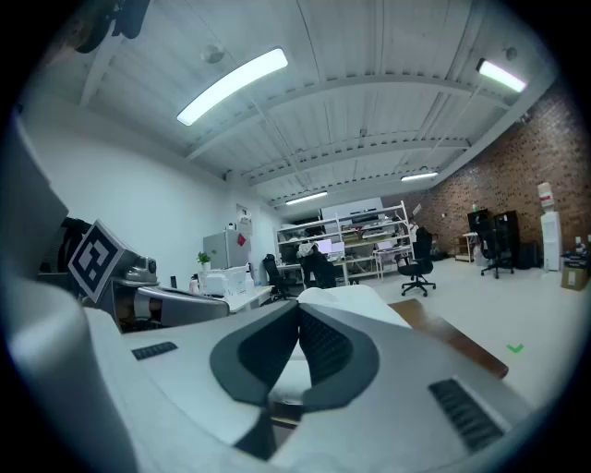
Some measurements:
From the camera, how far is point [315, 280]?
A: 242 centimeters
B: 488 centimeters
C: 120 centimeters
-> A
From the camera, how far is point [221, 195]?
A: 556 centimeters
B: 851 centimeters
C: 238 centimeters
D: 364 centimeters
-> C
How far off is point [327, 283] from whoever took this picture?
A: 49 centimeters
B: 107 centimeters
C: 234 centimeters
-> C
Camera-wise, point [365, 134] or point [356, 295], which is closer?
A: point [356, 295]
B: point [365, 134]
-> A
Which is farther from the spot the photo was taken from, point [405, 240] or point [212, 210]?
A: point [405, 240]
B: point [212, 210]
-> A
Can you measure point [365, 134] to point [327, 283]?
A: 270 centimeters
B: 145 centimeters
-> A
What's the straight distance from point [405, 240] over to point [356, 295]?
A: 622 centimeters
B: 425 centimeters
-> B
